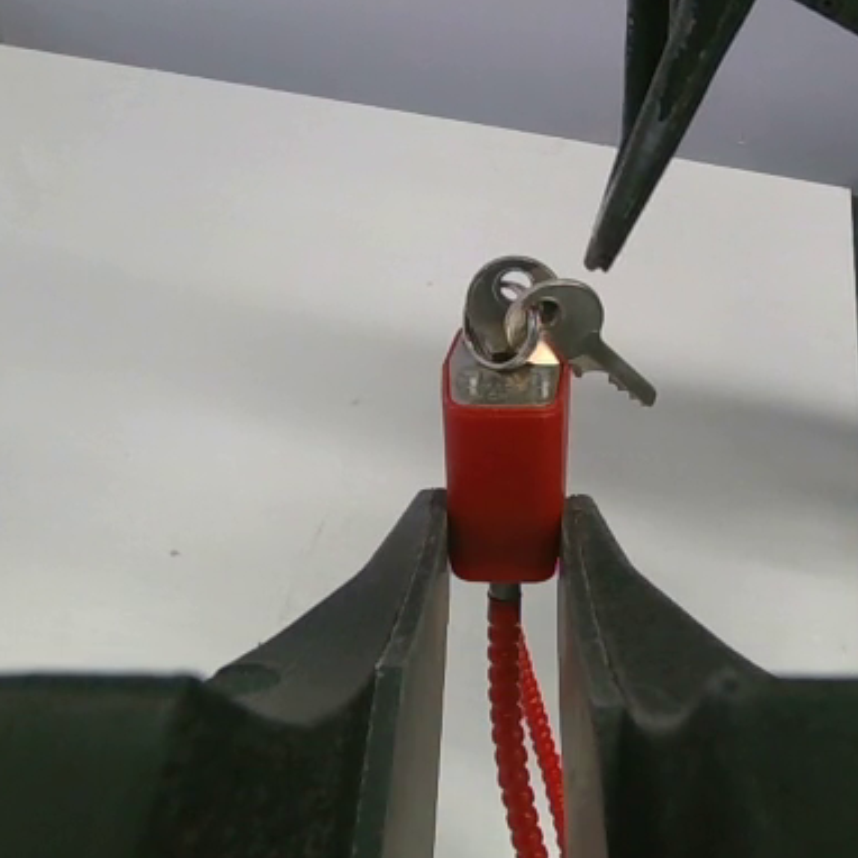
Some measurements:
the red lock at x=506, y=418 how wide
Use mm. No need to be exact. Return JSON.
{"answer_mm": 17}

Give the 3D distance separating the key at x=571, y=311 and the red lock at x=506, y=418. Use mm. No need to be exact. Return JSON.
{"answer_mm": 20}

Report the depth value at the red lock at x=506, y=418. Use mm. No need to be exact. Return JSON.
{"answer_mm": 121}

